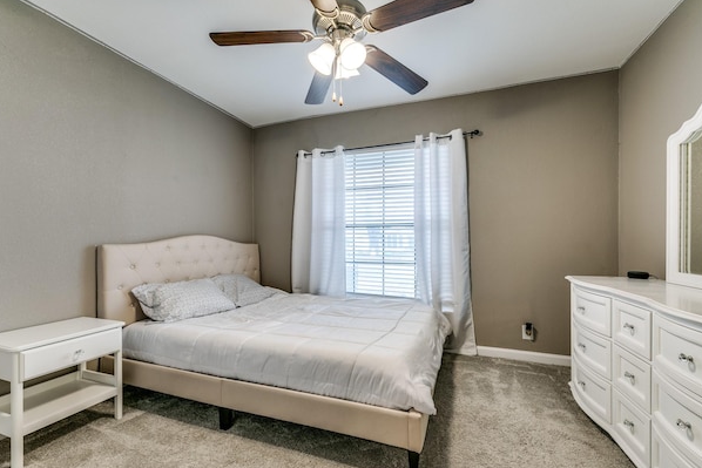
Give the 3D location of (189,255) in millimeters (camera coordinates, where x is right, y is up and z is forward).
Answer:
(-1521, -201, 2909)

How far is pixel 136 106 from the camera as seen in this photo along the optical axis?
2582 millimetres

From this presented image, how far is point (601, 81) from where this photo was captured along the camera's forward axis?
2723 millimetres

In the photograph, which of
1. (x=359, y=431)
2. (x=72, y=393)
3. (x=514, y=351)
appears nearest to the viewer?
(x=359, y=431)

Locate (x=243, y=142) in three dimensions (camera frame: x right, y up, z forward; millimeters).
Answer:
(-1331, 1131, 3857)

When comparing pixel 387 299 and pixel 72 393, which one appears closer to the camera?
pixel 72 393

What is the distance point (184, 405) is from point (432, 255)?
2425 mm

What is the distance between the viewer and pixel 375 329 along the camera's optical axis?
2.10 meters

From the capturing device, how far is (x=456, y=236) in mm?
3039

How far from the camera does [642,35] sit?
88.4 inches

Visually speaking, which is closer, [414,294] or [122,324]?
[122,324]

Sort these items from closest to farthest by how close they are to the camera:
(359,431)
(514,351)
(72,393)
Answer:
(359,431)
(72,393)
(514,351)

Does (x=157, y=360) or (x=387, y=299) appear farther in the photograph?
(x=387, y=299)

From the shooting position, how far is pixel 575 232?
2.79 metres

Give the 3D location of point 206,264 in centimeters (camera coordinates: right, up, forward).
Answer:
(-145, -31, 308)

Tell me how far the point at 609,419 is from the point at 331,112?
350 centimetres

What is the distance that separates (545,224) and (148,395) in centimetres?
359

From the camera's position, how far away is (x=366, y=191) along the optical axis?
138 inches

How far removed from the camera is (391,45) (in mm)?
2347

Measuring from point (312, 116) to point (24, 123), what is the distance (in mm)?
2499

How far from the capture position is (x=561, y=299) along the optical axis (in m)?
2.82

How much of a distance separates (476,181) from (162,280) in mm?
3029

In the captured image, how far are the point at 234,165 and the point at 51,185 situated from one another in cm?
183
